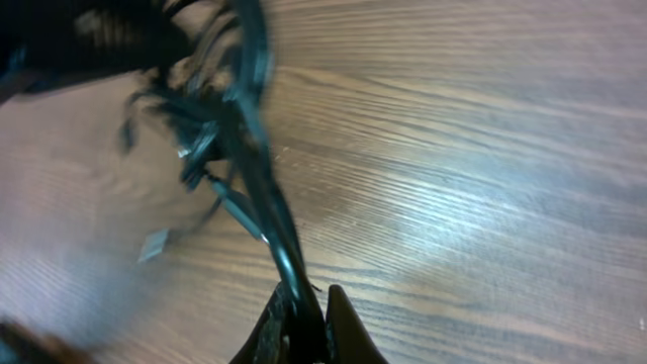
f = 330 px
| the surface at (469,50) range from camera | 11 inches |
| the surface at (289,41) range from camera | 13 inches |
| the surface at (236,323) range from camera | 12 inches |
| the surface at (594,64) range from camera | 9 inches |
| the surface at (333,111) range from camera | 12 inches |
